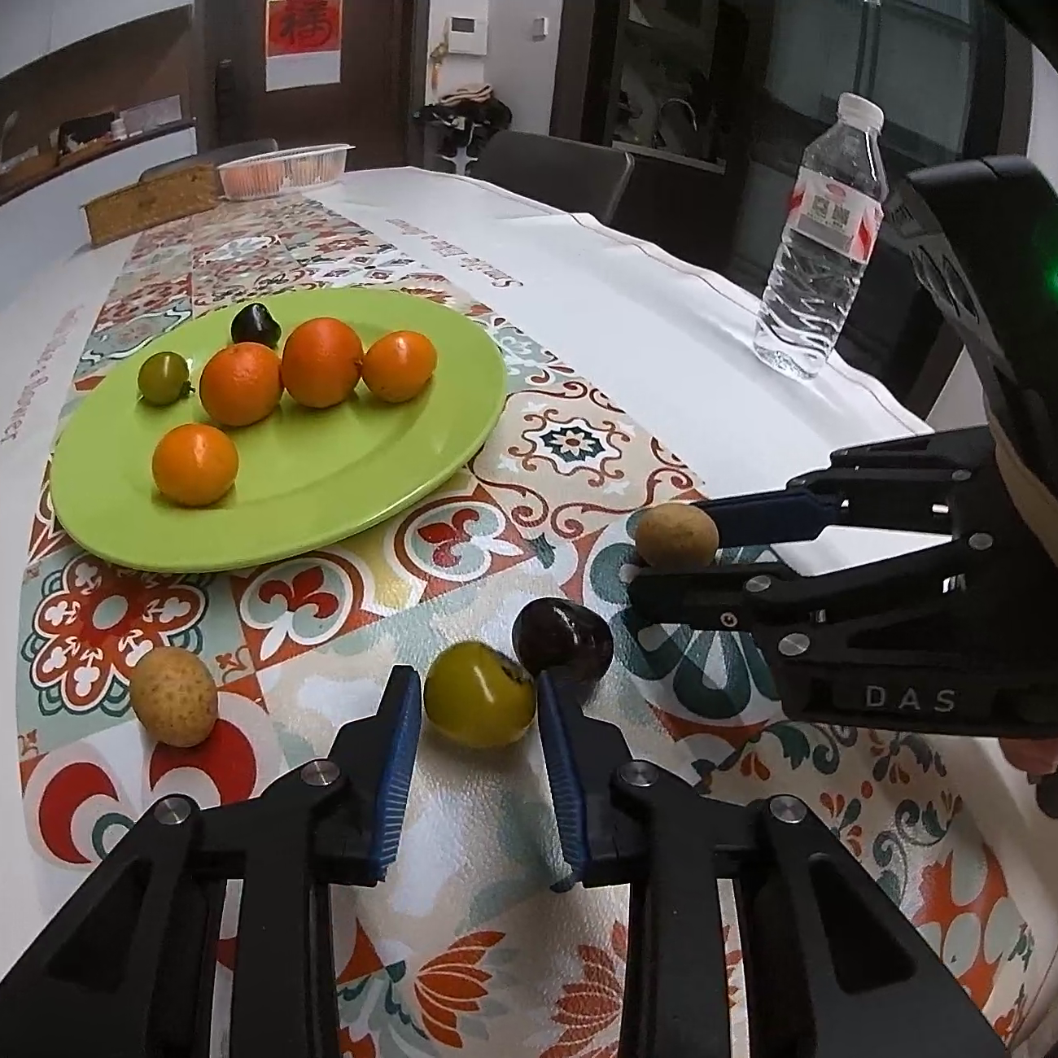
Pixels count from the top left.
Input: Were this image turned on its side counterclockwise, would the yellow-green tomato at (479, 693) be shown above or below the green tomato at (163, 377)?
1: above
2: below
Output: 1
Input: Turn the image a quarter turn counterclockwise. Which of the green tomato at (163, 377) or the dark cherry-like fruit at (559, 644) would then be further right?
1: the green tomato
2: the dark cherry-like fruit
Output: 2
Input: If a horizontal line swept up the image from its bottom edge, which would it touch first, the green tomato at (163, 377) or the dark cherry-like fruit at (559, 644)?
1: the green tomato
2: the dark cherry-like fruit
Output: 2
